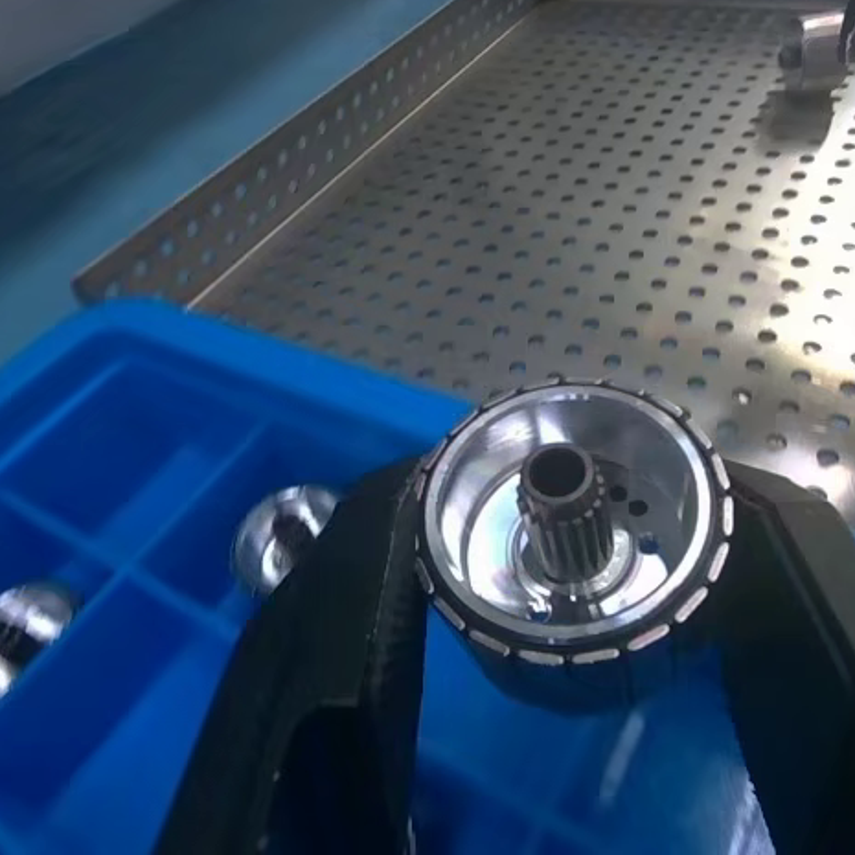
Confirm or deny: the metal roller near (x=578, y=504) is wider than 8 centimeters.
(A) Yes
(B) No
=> (B) No
